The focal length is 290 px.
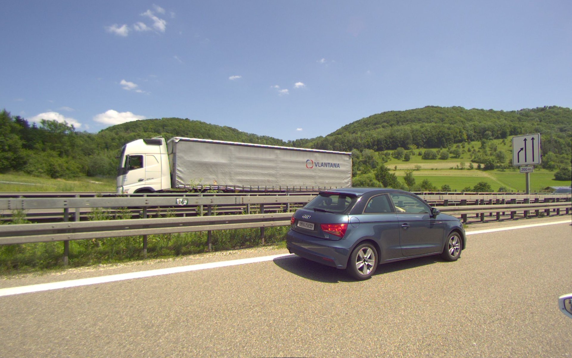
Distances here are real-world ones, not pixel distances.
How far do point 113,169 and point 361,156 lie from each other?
6689 centimetres

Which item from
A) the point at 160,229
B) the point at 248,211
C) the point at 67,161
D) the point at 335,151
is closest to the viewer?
the point at 160,229

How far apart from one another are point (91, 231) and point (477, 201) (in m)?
14.1

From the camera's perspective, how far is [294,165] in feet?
69.4

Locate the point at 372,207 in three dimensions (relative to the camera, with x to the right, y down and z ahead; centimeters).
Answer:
(141, 43, 491)

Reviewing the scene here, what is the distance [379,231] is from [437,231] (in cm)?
166

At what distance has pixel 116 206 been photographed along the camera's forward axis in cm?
659

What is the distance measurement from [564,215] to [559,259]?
38.4 feet

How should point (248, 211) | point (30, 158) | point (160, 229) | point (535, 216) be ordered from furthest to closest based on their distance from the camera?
point (30, 158), point (535, 216), point (248, 211), point (160, 229)

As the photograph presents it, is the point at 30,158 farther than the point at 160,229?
Yes

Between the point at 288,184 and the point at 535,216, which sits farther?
the point at 288,184

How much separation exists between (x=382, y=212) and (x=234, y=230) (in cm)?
388

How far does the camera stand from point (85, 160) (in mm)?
58801

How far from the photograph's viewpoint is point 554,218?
13.1m

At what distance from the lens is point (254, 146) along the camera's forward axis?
19.6 metres

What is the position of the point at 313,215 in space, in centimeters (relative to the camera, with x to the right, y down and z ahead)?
(37, 48, 427)

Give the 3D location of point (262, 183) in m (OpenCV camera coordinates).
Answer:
(-1.73, 0.14, 19.94)

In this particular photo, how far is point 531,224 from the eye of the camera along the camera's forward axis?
1096cm

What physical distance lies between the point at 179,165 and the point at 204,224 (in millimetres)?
11978

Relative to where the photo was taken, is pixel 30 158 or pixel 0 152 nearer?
pixel 0 152

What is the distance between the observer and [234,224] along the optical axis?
21.9 ft

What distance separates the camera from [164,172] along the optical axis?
16810 millimetres

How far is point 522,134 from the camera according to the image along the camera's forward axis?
16.2 metres
